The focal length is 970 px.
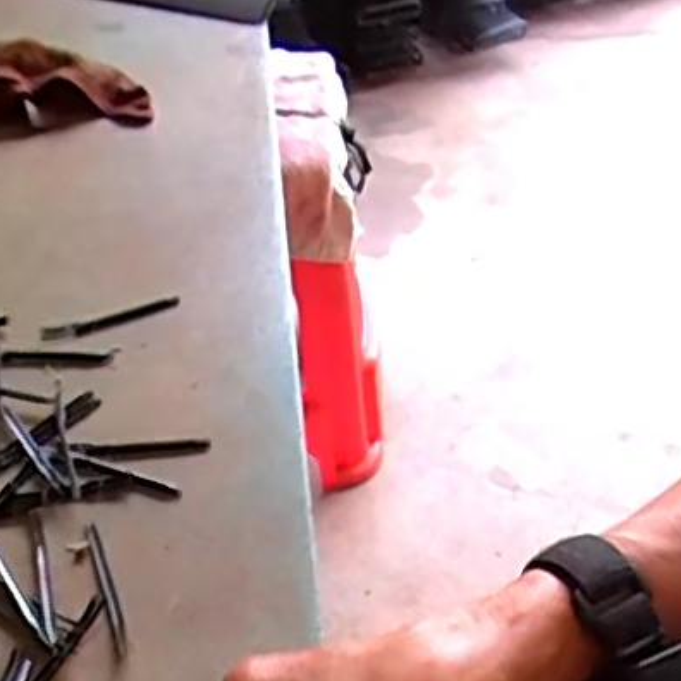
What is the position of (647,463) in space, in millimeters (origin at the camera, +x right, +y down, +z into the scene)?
(422, 169, 1312)

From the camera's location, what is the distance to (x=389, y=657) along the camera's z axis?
28.6 cm

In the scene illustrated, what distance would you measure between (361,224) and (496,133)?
14.02 inches

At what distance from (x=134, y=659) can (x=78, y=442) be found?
155mm

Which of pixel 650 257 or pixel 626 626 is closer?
pixel 626 626

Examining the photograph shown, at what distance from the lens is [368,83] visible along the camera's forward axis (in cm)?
192.0

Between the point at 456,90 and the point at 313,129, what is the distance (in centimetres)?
98.7

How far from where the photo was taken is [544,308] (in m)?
1.522

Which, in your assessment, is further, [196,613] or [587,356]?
[587,356]

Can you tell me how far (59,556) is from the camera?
540mm

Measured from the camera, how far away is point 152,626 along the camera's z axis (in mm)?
505

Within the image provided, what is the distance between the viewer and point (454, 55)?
1.933 meters

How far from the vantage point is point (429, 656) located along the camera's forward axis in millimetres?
283

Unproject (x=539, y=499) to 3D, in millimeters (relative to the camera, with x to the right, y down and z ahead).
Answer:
(264, 212, 1276)

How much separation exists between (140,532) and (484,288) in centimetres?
109.7

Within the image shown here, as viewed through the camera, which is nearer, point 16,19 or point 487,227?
point 16,19

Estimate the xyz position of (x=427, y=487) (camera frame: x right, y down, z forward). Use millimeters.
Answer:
(118, 199, 1306)

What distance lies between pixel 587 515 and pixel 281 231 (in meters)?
0.679

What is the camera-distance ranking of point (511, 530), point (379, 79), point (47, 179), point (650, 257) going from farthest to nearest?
point (379, 79), point (650, 257), point (511, 530), point (47, 179)

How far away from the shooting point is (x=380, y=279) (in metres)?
1.566

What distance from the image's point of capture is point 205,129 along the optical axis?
863 millimetres

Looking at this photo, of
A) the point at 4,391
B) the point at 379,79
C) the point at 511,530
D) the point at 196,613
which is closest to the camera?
the point at 196,613

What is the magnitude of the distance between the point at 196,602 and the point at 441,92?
5.272 feet
